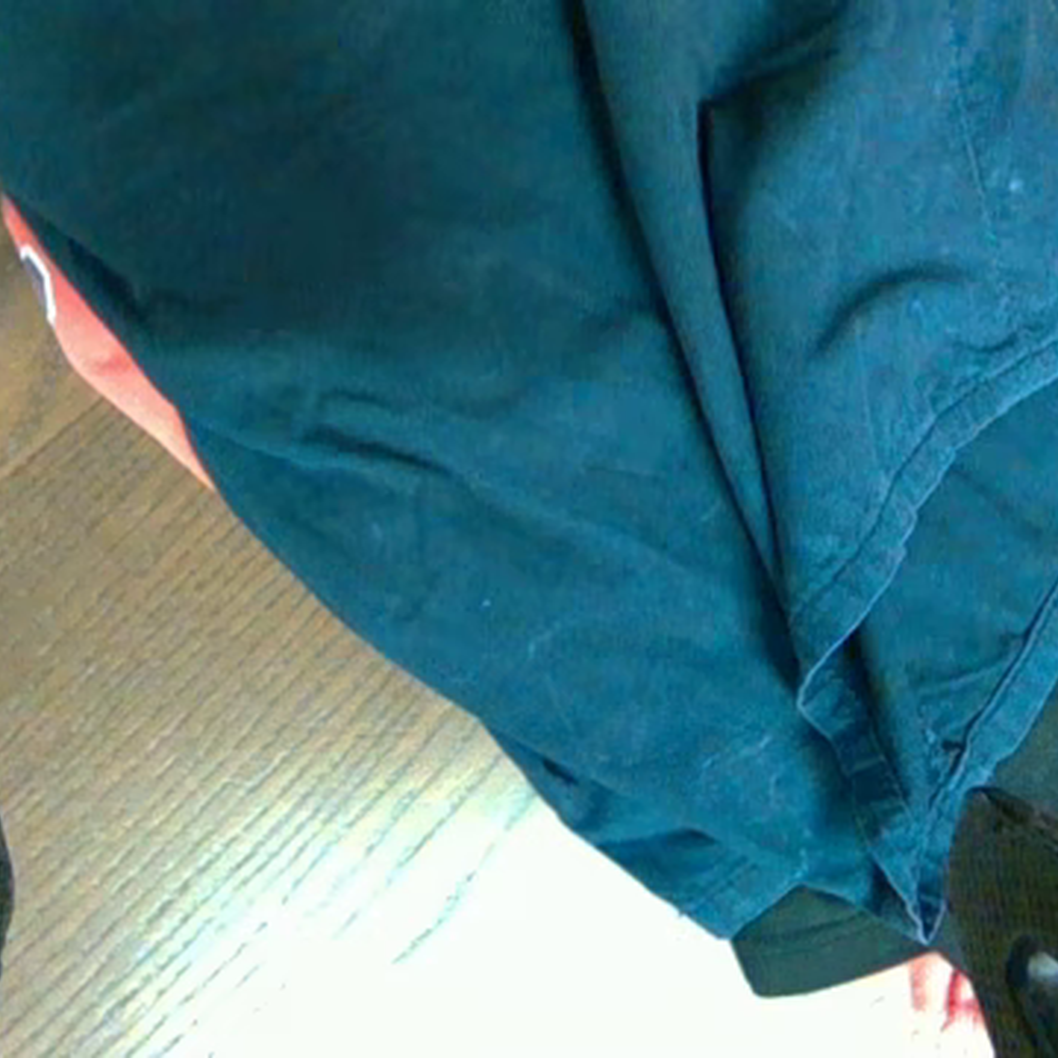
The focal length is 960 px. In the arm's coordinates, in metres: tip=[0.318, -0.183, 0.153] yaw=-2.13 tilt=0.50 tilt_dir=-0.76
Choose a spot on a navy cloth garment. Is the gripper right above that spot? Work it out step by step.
Navy cloth garment: pixel (677, 318)
Going straight down, the gripper lands at: (405, 692)
Offset right in the image ≈ 0.058 m
Offset up in the image ≈ 0.090 m
Image right, in the arm's axes = (cos(yaw), sin(yaw)) = (cos(-2.13), sin(-2.13)) = (-0.531, -0.848)
Image up, in the arm's axes = (-sin(yaw), cos(yaw)) = (0.848, -0.531)
Move = offset right × image right + offset up × image up = 0.058 × (-0.531, -0.848) + 0.090 × (0.848, -0.531) = (0.046, -0.097) m
Target = tip + move = (0.318, -0.183) + (0.046, -0.097) = (0.364, -0.280) m
Distance to move = √(0.046² + (-0.097)²) = 0.107 m
Lined up (within 0.02 m)? 0.107 ≥ 0.02, so no
